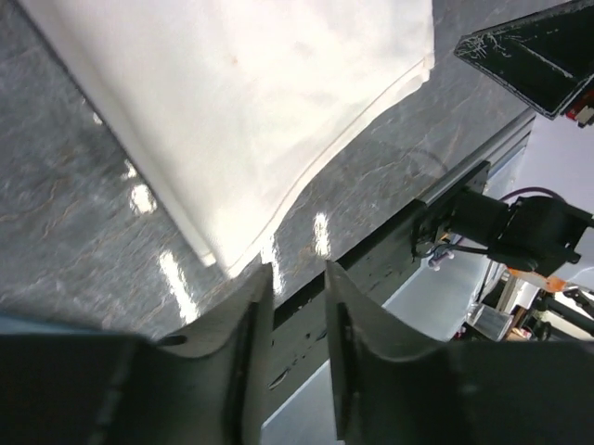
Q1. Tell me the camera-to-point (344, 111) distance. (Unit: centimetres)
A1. 25

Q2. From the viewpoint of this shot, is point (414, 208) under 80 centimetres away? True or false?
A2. true

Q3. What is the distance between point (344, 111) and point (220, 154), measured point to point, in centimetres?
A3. 10

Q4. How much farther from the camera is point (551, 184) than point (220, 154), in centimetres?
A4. 49

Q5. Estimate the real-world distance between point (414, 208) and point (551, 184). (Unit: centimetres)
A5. 44

